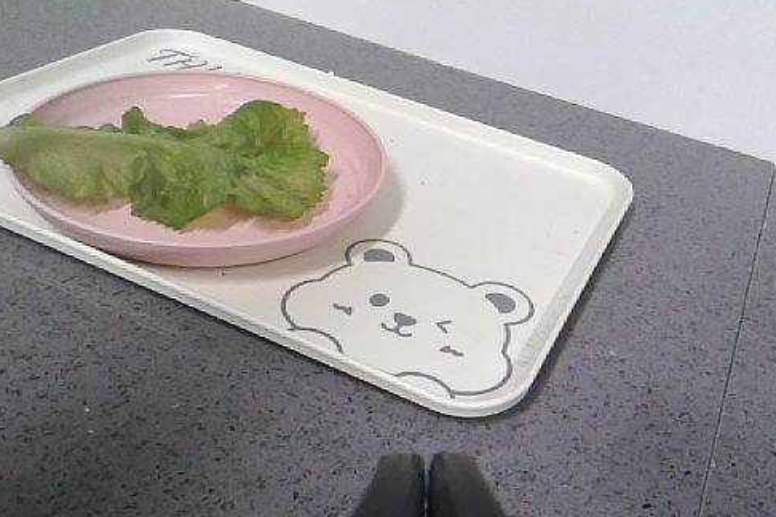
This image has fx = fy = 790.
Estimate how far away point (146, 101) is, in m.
0.496
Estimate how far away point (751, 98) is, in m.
0.594
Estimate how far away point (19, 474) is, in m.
0.286
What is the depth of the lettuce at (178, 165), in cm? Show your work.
True span ≈ 15.5 cm
Edges: (28, 174), (328, 158)
Apparent span = √((328 − 28)² + (174 − 158)²) = 300 px
Distance from the camera = focal length × true span / apparent span = 790 × 15.5 / 300 = 40.8 cm
